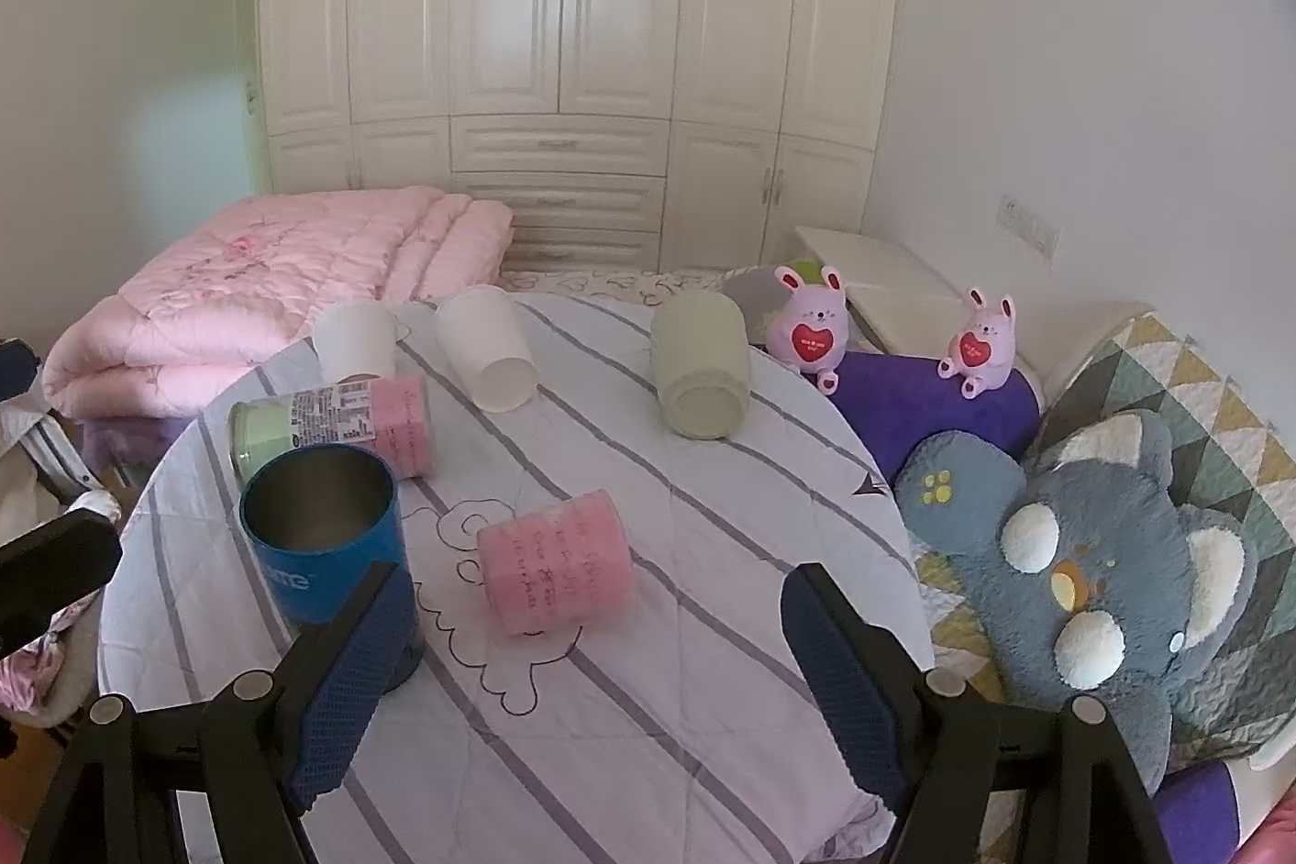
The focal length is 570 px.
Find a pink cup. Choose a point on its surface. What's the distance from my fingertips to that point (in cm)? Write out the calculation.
Where the fingertips would meet: pixel (600, 579), depth ≈ 12.9 cm
Pink cup: pixel (558, 561), depth ≈ 24.8 cm
Forward = object depth - fingertip depth = 24.8 - 12.9 = 11.9 cm
Right of the fingertips ≈ -1.8 cm
Down from the fingertips ≈ 2.5 cm
Distance = √(forward² + right² + down²) = √(11.9² + (-1.8)² + 2.5²) = 12.3 cm
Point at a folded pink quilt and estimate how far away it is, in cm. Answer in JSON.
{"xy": [285, 282], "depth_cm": 99.3}
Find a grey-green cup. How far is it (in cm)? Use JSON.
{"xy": [700, 364], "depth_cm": 37.4}
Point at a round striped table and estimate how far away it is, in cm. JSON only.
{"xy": [606, 758], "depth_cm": 21.7}
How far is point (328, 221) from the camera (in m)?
1.274
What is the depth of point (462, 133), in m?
1.802
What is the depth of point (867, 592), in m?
0.292
